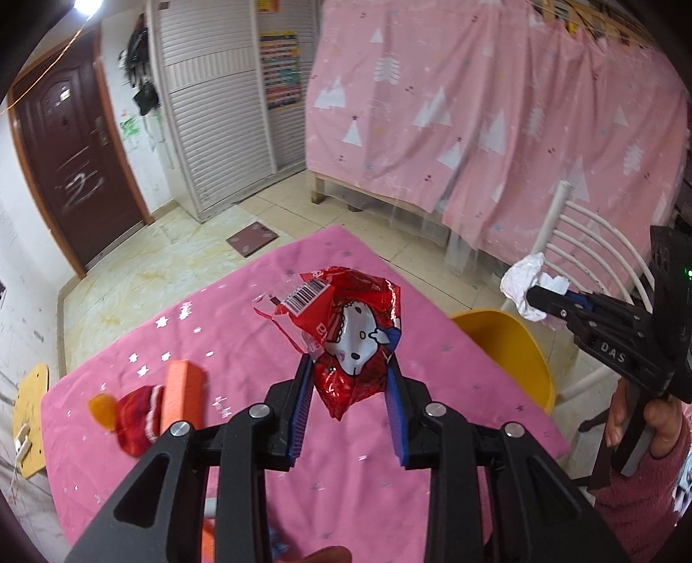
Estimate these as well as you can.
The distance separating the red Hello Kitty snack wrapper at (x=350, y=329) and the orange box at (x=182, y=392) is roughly 19 centimetres.
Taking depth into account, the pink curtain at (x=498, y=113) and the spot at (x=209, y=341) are 130 centimetres apart.
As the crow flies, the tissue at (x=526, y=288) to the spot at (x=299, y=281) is 19 centimetres.
